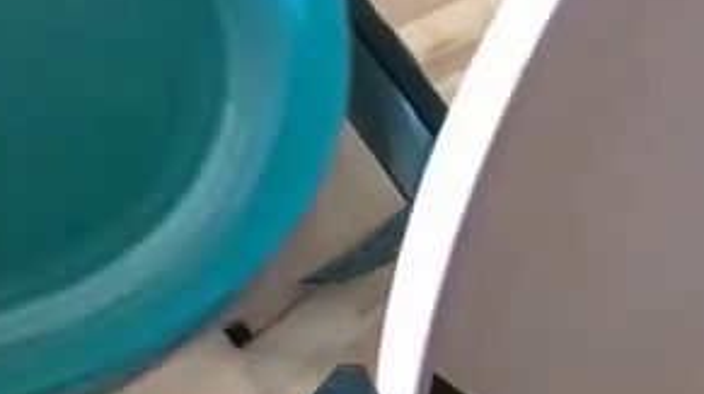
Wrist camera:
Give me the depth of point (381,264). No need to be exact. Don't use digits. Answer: Sixteen inches
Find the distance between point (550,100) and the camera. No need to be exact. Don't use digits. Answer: Four inches
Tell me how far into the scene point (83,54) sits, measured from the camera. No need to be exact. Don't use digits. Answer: Eight inches
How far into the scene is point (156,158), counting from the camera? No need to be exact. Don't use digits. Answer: Seven inches
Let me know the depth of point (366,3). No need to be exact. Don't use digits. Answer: Nine inches
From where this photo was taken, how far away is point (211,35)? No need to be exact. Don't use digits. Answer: Eight inches
